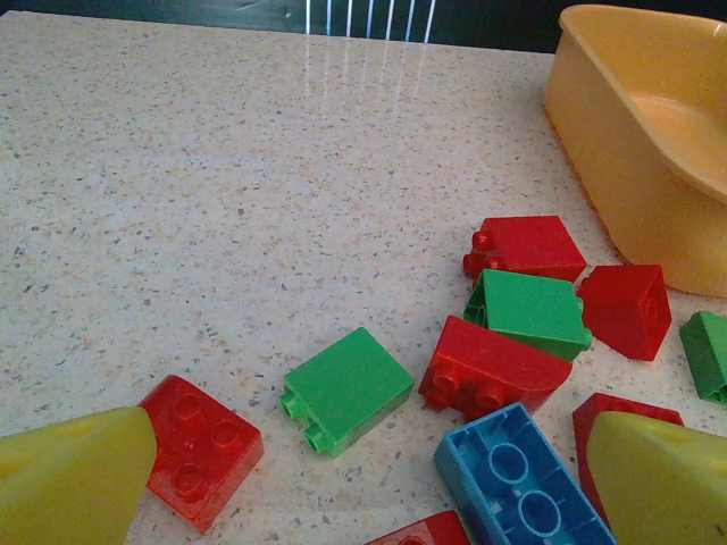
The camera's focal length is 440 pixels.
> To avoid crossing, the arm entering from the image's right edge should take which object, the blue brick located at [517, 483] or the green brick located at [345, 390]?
The blue brick.
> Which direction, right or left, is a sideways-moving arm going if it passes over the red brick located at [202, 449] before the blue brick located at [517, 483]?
Right.
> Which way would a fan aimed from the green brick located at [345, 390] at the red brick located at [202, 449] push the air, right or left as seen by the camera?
Left.
